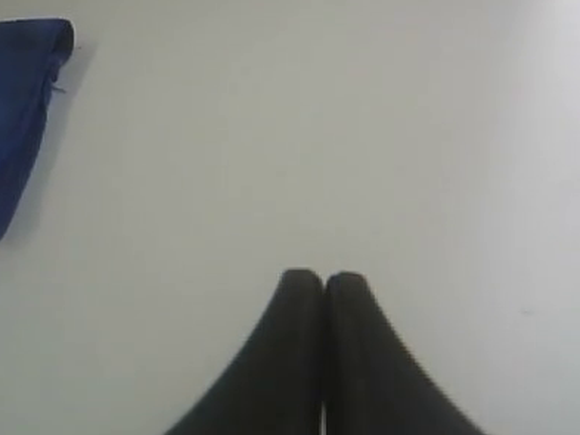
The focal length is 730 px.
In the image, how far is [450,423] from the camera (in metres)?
0.08

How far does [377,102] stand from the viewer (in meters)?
0.43

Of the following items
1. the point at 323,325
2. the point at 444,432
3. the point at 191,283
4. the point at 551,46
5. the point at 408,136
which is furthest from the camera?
the point at 551,46

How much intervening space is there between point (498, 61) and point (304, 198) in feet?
0.60

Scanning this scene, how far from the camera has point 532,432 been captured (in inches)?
10.83

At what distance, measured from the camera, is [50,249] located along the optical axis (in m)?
0.34

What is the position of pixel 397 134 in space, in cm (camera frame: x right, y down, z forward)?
(6.1, -4.6, 40.4)

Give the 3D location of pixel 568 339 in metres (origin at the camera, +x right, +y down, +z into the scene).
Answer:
(0.115, 0.050, 0.305)

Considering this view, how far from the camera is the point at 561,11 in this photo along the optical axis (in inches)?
20.17

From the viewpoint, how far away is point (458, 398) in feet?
0.94

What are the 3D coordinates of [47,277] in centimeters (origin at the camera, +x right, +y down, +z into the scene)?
(-10.5, 2.6, 32.9)

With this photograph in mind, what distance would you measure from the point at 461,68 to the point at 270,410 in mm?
409

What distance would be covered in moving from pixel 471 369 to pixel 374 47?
24.8 centimetres

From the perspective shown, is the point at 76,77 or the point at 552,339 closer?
the point at 552,339

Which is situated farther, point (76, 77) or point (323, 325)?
point (76, 77)

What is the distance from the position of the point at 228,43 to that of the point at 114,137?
117 millimetres

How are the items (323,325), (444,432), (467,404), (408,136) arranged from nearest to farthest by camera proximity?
(444,432) < (323,325) < (467,404) < (408,136)

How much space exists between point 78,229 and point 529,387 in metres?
0.21

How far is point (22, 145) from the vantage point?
0.38 m

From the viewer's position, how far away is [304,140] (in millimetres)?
401

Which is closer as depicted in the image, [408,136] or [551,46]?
[408,136]

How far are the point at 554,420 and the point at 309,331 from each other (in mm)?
214

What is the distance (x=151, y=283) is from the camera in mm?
326
